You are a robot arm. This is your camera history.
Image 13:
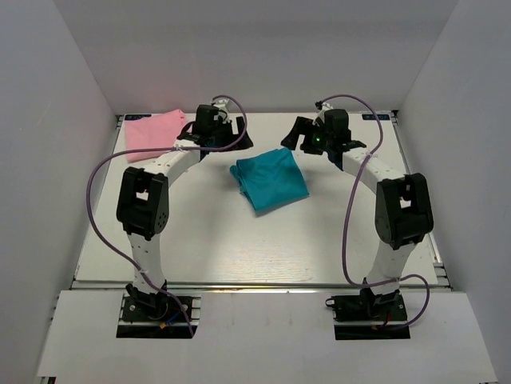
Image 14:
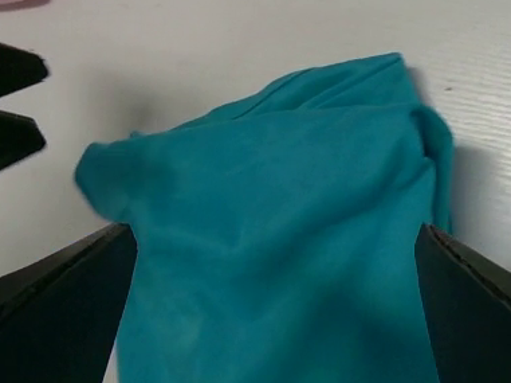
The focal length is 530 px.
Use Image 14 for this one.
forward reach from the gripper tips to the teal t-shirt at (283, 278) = 3.5 centimetres.
